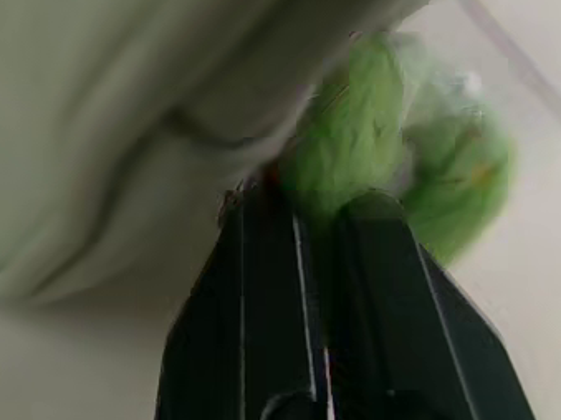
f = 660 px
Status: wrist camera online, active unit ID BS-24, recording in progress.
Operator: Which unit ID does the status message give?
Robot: BS-24
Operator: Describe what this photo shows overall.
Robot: Two dark gripper fingers reach in from the bottom towards a blurry bright green item with a shiny, clear-looking part. Folds of pale grey fabric-like material fill the upper left. The surface behind is light, with a faint line across the top right corner.
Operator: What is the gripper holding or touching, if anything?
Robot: A blurry green item, it appears
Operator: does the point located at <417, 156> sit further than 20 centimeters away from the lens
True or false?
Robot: False
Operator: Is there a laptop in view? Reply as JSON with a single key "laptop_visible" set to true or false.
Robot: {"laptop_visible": false}
